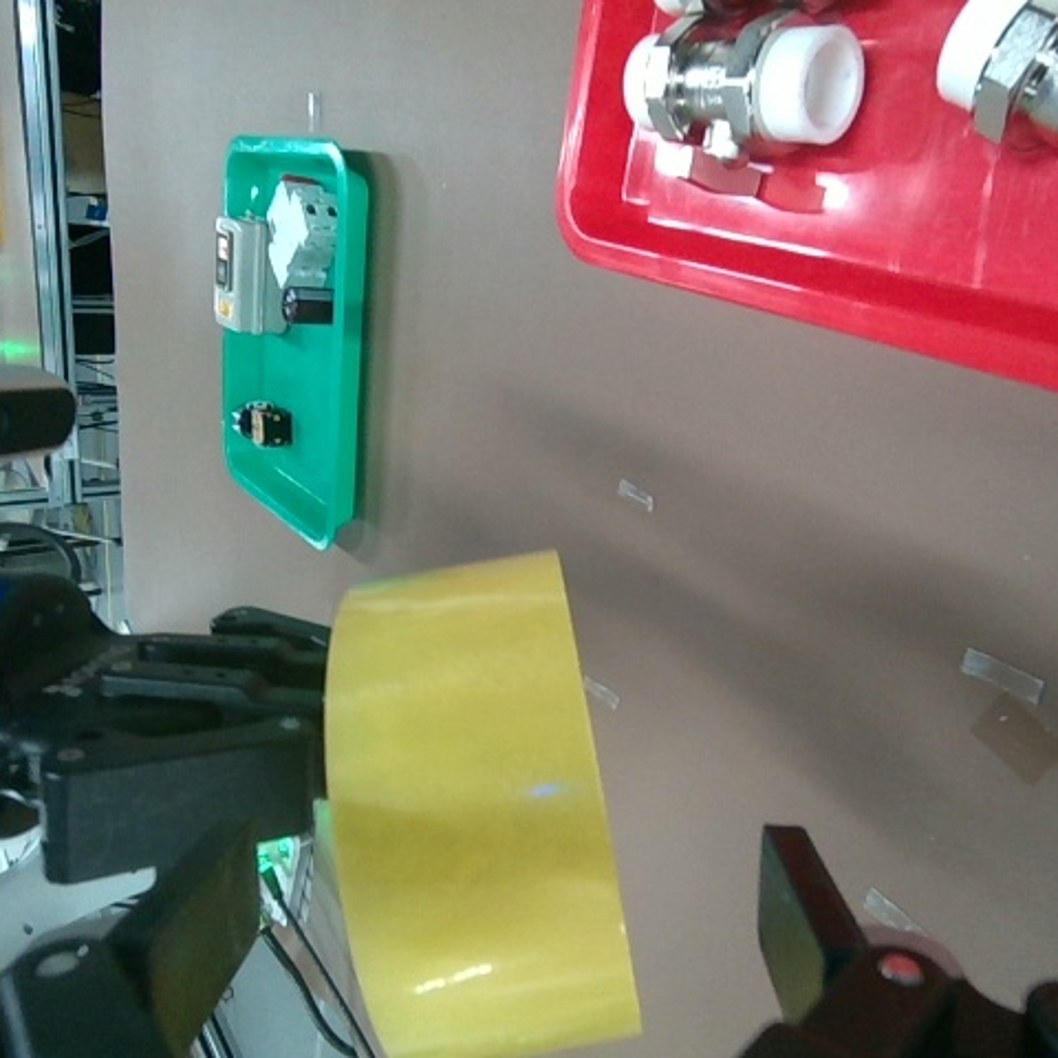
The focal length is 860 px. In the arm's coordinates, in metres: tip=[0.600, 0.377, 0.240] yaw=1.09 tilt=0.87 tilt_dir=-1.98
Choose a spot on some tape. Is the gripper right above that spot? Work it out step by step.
Tape: at (472, 772)
Spot straight below the gripper: (1037, 612)
Offset right in the image ≈ -0.026 m
Offset up in the image ≈ 0.003 m
Image right, in the arm's axes = (cos(yaw), sin(yaw)) = (cos(1.09), sin(1.09)) = (0.462, 0.887)
Image up, in the arm's axes = (-sin(yaw), cos(yaw)) = (-0.887, 0.462)
Move = offset right · image right + offset up · image up = -0.026 · (0.462, 0.887) + 0.003 · (-0.887, 0.462) = (-0.015, -0.022) m
New position = tip + move = (0.600, 0.377) + (-0.015, -0.022) = (0.585, 0.355) m
Length of the move = √((-0.015)² + (-0.022)²) = 0.027 m
Lined up (within 0.02 m)? 0.027 ≥ 0.02, so no
